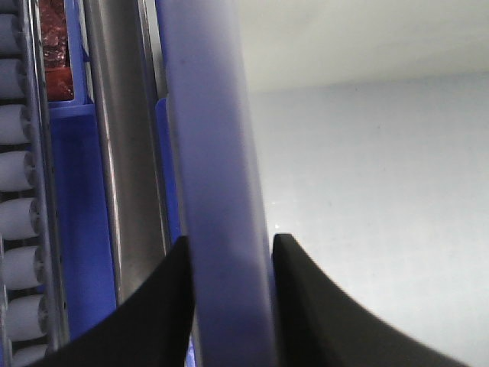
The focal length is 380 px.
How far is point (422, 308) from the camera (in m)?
0.296
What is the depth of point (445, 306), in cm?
29.8
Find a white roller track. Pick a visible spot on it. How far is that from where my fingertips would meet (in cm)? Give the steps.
Where the fingertips would meet: pixel (237, 261), depth ≈ 12.0 cm
White roller track: pixel (16, 164), depth ≈ 27.3 cm
Forward = object depth − fingertip depth = 27.3 − 12.0 = 15.3 cm
Right of the fingertips ≈ -15.8 cm
Down from the fingertips ≈ -3.2 cm
Total distance = √(forward² + right² + down²) = √(15.3² + (-15.8)² + (-3.2)²) = 22.2 cm
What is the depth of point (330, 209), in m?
0.296
